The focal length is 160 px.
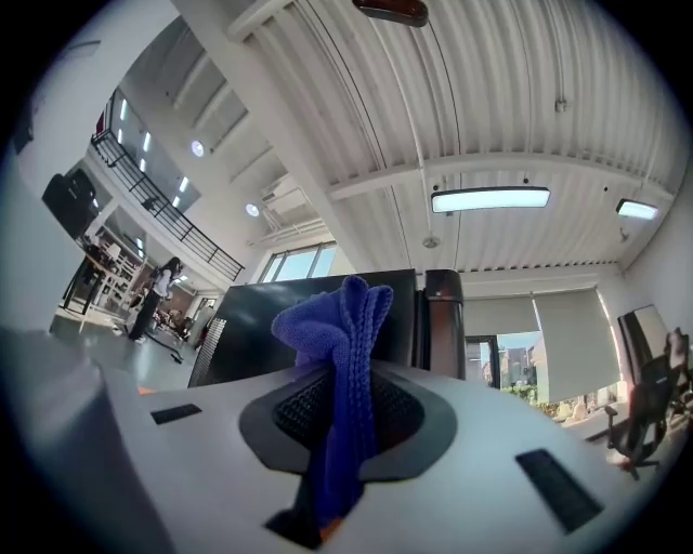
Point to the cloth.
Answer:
(341,358)

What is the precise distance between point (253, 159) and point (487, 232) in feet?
22.075

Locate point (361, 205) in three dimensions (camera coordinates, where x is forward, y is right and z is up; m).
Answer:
(1.924, 0.114, 0.929)

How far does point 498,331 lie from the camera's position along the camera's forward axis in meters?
2.107

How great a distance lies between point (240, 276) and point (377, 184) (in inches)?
268.38

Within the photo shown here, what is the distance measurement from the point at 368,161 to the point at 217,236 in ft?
20.843

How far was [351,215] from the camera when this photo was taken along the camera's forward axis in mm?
2068

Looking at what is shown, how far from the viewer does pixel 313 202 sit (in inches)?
67.60

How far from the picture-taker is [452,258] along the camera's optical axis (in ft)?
7.635

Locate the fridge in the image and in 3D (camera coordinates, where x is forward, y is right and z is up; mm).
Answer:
[253, 344], at (172, -118, -78)

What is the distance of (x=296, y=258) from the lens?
5.788m

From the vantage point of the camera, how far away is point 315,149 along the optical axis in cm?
141.0

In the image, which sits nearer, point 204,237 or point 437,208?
point 437,208

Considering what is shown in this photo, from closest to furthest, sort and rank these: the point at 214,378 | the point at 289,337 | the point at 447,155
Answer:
the point at 289,337
the point at 214,378
the point at 447,155

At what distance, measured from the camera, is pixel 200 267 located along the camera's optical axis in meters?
4.543

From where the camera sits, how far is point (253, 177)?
490.2 centimetres

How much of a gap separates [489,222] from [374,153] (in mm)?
1644

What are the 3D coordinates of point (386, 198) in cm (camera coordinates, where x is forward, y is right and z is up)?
(178.2, 40.0, 95.4)

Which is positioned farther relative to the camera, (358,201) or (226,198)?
(226,198)
